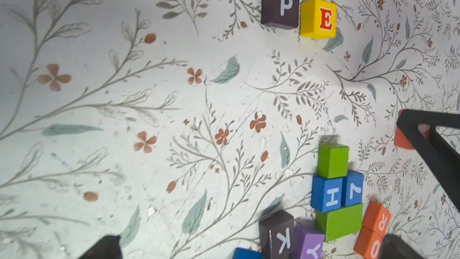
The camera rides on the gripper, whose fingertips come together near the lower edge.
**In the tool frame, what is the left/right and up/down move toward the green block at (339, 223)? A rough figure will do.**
Right by 8 centimetres; down by 15 centimetres.

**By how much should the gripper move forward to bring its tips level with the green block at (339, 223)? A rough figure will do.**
Around 13 centimetres.

